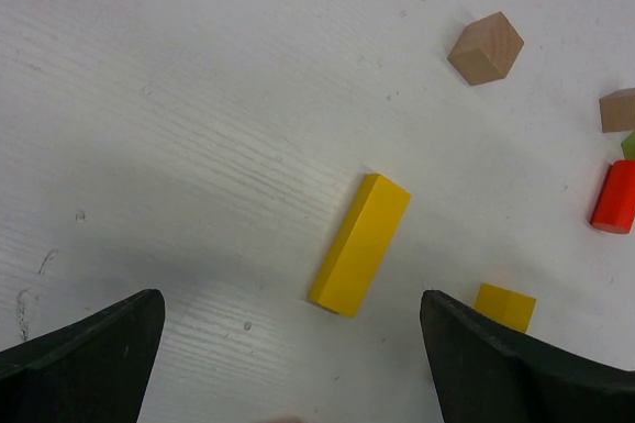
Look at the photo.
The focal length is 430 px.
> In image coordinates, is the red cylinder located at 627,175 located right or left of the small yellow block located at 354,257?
right
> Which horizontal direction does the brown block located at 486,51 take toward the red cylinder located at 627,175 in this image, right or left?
right
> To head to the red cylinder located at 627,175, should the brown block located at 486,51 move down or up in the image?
down
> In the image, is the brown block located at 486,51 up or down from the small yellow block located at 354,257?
up
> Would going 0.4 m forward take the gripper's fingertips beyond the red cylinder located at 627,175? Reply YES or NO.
YES.
